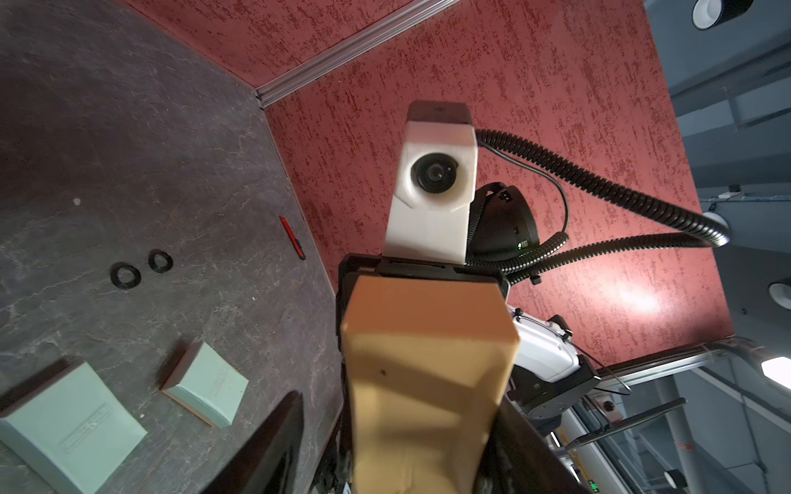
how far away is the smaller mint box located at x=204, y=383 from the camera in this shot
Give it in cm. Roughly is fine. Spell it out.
Thirty centimetres
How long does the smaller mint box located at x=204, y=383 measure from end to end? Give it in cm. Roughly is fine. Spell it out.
Eight centimetres
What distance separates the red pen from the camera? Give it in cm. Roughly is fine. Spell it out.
Sixty-two centimetres
